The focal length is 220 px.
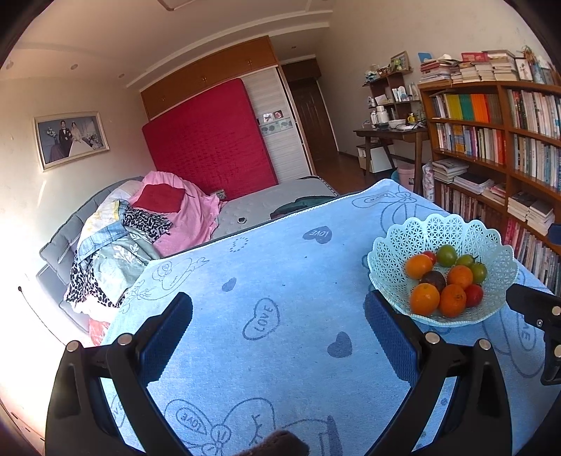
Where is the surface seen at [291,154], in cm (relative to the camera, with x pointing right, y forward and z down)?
(20.9, 330.3, -123.9)

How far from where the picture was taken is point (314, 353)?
0.763ft

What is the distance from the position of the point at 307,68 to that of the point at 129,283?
537.4 cm

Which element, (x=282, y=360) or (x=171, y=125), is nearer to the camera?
(x=282, y=360)

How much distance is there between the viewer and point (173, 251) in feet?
3.962

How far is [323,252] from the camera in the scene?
1.344 ft

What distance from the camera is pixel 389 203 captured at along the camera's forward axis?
0.471m

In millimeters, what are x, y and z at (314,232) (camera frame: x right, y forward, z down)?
(82, 491, 1)

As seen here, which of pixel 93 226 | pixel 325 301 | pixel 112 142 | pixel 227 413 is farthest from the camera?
pixel 112 142

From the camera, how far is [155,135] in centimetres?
283.1

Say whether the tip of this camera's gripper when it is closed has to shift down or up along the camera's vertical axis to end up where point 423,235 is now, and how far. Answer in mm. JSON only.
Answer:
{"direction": "up", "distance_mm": 28}

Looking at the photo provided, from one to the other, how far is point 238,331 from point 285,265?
16.2cm

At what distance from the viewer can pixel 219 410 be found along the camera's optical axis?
0.185 metres

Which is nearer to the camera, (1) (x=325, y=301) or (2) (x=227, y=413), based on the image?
(2) (x=227, y=413)

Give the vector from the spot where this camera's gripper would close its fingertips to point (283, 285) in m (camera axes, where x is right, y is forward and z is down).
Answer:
(0.009, 0.234, 0.057)

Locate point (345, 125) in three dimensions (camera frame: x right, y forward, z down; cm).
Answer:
(141.8, 402.6, -224.7)

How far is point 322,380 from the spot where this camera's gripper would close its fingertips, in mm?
155

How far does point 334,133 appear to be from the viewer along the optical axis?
5001 mm

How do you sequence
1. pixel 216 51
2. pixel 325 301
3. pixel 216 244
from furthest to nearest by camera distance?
pixel 216 51 → pixel 216 244 → pixel 325 301

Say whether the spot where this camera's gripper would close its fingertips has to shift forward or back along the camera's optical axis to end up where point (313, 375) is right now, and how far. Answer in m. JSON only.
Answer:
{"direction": "forward", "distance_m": 0.075}

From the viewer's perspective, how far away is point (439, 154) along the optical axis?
52.74 inches

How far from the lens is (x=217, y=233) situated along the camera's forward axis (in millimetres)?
1652

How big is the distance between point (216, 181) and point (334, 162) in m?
2.556

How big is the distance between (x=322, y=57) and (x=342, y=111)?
1.335 meters

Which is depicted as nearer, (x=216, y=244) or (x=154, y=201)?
(x=216, y=244)

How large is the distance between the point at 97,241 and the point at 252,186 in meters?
2.415

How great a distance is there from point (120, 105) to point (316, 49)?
3.992 meters
